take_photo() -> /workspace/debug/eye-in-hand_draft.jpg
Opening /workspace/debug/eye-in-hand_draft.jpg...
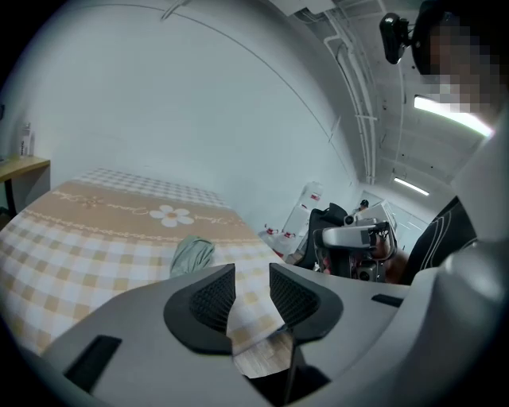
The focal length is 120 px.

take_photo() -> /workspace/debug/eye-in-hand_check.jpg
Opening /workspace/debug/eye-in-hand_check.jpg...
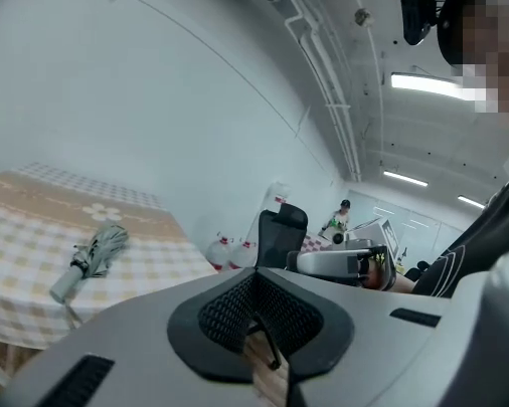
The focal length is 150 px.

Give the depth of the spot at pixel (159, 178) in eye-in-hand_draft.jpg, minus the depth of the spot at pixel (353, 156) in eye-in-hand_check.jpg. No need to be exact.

-2.2 metres

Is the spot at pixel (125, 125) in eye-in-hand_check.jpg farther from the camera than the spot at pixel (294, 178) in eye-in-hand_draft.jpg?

no

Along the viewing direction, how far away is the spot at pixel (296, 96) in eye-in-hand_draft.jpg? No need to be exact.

1.1 metres

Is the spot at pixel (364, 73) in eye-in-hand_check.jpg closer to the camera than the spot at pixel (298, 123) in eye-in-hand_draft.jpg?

no

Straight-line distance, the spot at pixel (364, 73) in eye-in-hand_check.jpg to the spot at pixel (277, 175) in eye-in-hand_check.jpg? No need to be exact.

2.5 metres

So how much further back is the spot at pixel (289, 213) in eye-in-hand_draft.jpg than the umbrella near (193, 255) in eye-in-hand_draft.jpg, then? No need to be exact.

1.6 metres

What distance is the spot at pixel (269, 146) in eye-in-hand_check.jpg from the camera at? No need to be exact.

1.8 metres

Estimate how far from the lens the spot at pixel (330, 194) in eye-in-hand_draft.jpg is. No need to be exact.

2.4 metres

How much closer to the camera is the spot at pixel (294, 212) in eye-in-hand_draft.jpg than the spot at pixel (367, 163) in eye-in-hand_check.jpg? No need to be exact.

2.3 metres

